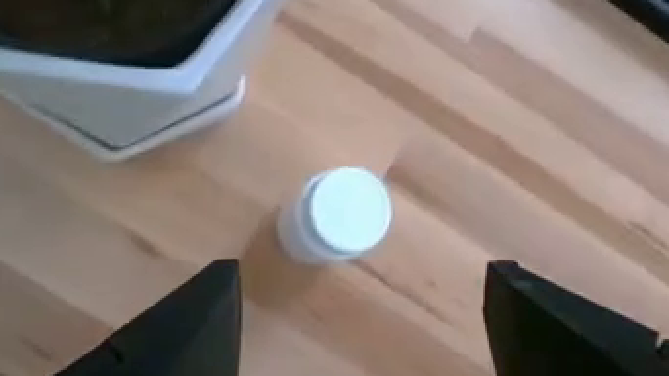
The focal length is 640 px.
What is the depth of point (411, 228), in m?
0.348
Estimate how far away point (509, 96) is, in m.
0.377
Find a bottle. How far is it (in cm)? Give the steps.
Pixel: (333, 224)
Endpoints: (323, 172), (345, 259)
Apparent size = sqrt((345 - 323)^2 + (259 - 172)^2) = 90 px
Actual size ≈ 3.8 cm
Distance from the camera = focal length * actual size / apparent size = 640 * 3.8 / 90 = 27.0 cm
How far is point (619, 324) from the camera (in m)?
0.079
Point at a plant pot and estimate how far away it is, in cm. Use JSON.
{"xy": [180, 102], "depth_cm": 20.2}
